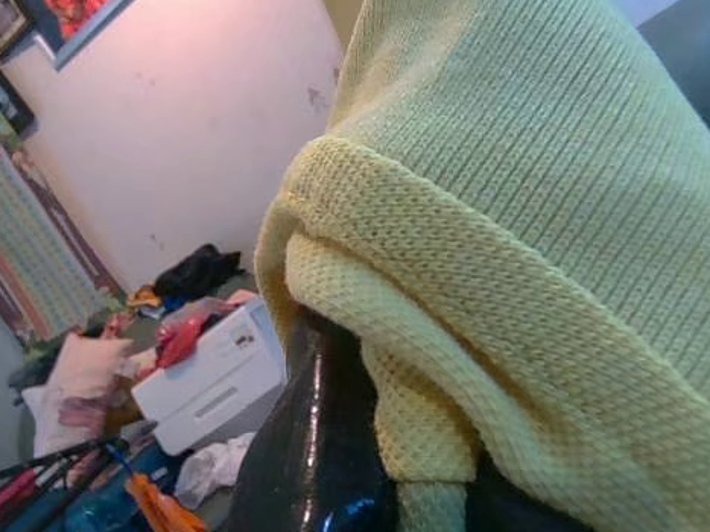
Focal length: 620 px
> What's the depth of the spot at column 575, row 199 in this frame?
about 7.1 cm
> Length of the straight line joining the spot at column 599, row 148 and the spot at column 350, row 70?
about 6.3 cm
> Which of these two is further from the camera: the spot at column 648, row 175, the spot at column 350, row 70?
the spot at column 350, row 70
